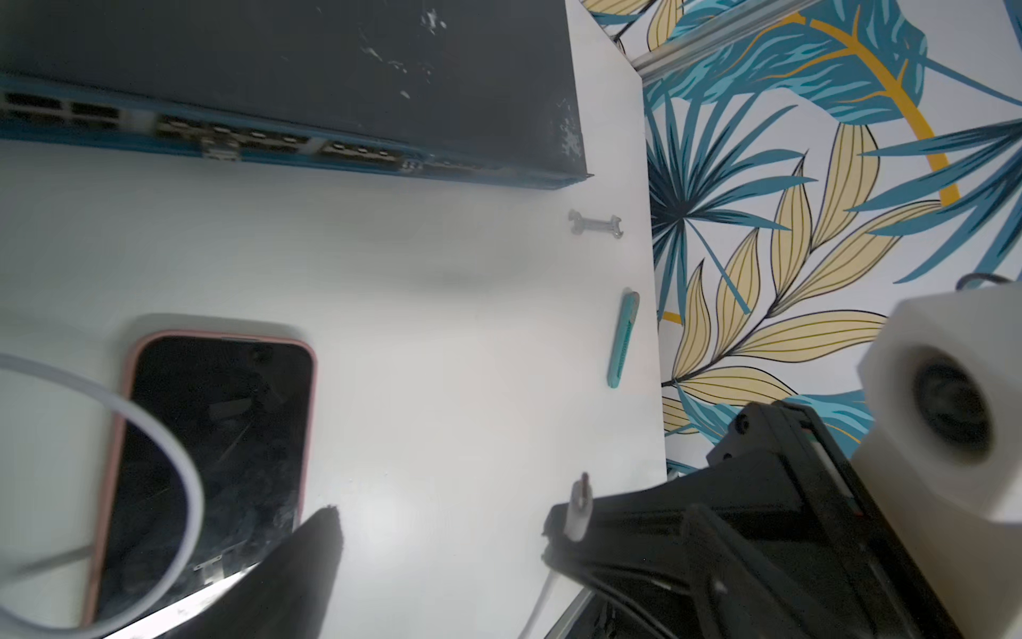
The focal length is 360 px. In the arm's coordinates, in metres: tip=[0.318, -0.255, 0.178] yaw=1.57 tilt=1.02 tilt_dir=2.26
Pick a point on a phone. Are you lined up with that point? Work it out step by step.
Phone: pixel (225, 389)
Spot straight below the gripper: (288, 441)
Gap right in the picture ≈ -0.029 m
Gap up in the picture ≈ 0.027 m
Picture right, in the arm's axes = (cos(yaw), sin(yaw)) = (cos(1.57), sin(1.57)) = (0.001, 1.000)
Picture up, in the arm's axes = (-sin(yaw), cos(yaw)) = (-1.000, 0.001)
Move = gap right × picture right + gap up × picture up = -0.029 × (0.001, 1.000) + 0.027 × (-1.000, 0.001) = (-0.027, -0.029) m
Goal = tip + move = (0.318, -0.255) + (-0.027, -0.029) = (0.291, -0.284) m
Length of the move = √((-0.027)² + (-0.029)²) = 0.040 m
Lined up (within 0.02 m)? 0.040 ≥ 0.02, so no
